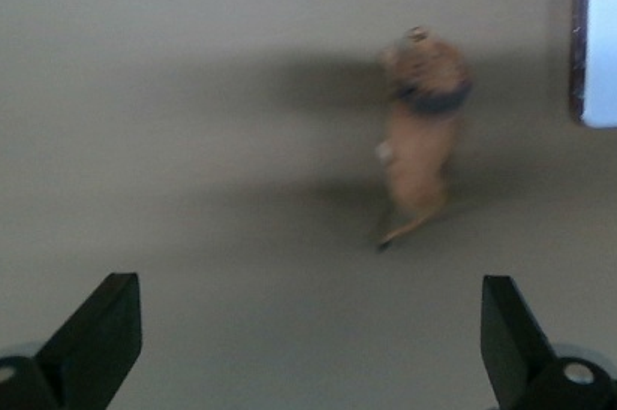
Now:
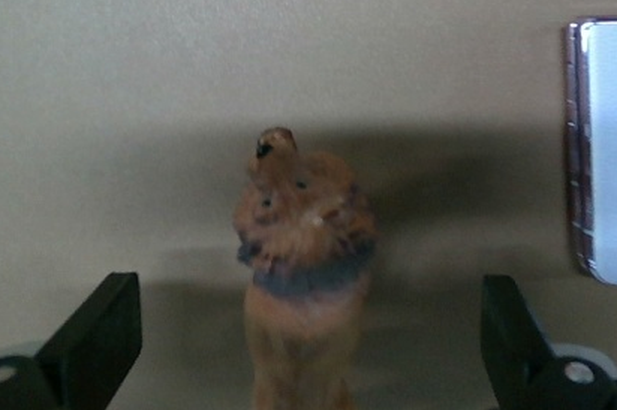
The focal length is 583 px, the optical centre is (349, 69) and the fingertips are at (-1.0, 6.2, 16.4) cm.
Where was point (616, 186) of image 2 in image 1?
[601, 69]
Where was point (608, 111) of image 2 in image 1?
[600, 23]
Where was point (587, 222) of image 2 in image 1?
[581, 91]
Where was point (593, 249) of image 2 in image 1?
[584, 107]
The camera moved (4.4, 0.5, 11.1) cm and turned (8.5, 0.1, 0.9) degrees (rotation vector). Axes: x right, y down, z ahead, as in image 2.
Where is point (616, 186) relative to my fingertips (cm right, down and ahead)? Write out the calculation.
In image 1: (601, 69)
Lens distortion: small
With the camera's turn undone = (601, 69) rotated by (-8.5, -0.1, -0.9) degrees = (603, 152)
Parallax in y = 152 - 186 = -34 px
Pixels from centre = 152 - 69 = 83 px
Depth = (focal length · move down - pixels from centre · move ahead) / parallax = (583 · 0.5 - 83 · 11.1) / (-34) = (291.5 - 921.3) / (-34) = -629.8 / (-34) = 18.5 cm
Right of the camera = (x - centre x) · depth / focal length = (616 - 349) · 18.5 / 583 = 8.5 cm
Down from the camera = (y - centre y) · depth / focal length = (186 - 69) · 18.5 / 583 = 3.7 cm
From the fingertips = (right, down, depth) - fingertips = (8.5, 3.7, 18.5) - (-1.0, 6.2, 16.4) = (9.5, -2.5, 2.1) cm
Is that point where the fingertips would close? no
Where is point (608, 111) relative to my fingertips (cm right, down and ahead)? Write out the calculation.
In image 1: (600, 23)
Lens distortion: small, but the parallax is too slight for a reliable depth
Depth by eye ≈ 17.9 cm
Right of the camera = (x - centre x) · depth / focal length = (608 - 349) · 17.9 / 583 = 8.0 cm
Down from the camera = (y - centre y) · depth / focal length = (111 - 69) · 17.9 / 583 = 1.3 cm
From the fingertips = (right, down, depth) - fingertips = (8.0, 1.3, 17.9) - (-1.0, 6.2, 16.4) = (9.0, -4.9, 1.5) cm
Is that point where the fingertips would close? no
